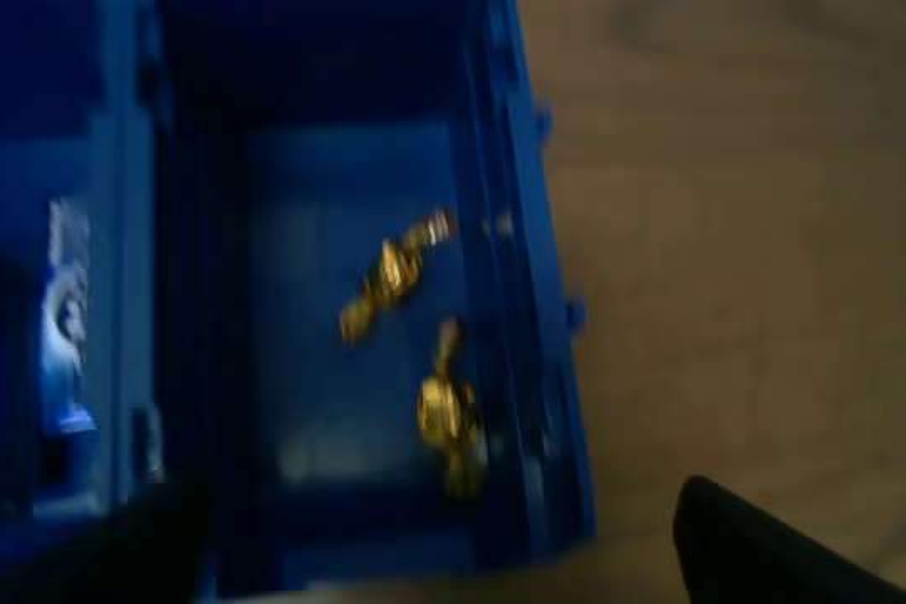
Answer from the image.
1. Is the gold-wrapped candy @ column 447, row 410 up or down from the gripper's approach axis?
down
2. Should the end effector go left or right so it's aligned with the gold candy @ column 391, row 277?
left
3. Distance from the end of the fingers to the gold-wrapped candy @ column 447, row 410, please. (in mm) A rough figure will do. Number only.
89
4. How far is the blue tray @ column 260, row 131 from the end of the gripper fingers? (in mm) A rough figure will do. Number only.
164
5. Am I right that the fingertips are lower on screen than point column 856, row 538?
no
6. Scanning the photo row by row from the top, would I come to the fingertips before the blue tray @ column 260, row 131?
no
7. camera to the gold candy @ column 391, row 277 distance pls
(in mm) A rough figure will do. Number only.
196
